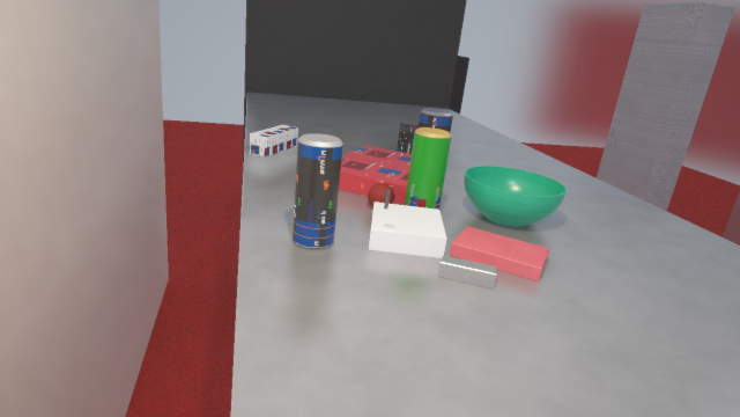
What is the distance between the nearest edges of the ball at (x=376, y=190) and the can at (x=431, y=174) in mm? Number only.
18
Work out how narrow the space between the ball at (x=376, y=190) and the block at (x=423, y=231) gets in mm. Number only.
28
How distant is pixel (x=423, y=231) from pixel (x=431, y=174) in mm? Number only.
109
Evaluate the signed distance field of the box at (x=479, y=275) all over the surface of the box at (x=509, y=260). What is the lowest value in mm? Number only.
33
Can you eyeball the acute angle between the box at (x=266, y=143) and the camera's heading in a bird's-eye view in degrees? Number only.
18
